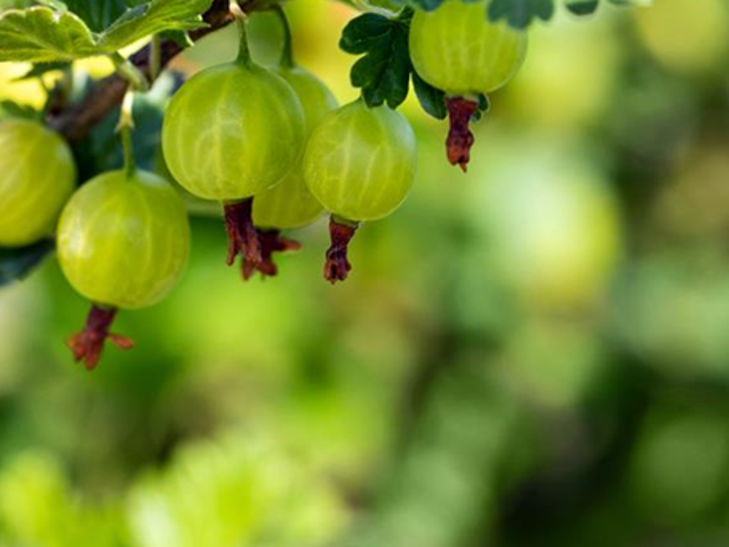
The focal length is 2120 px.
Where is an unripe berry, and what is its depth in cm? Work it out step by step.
Location: (358, 171)
Edges: (330, 280), (376, 107)
Span in pixels = √((376 - 330)² + (280 - 107)²) = 179 px
True span ≈ 1.8 cm
Depth = focal length × true span / span in pixels = 2120 × 1.8 / 179 = 21.3 cm
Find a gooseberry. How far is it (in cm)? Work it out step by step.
Location: (234, 144)
Edges: (242, 40), (245, 277)
Span in pixels = √((245 - 242)² + (277 - 40)²) = 237 px
True span ≈ 2.5 cm
Depth = focal length × true span / span in pixels = 2120 × 2.5 / 237 = 22.4 cm
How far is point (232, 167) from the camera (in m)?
0.216
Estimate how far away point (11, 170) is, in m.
0.238
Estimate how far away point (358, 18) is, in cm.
22.2
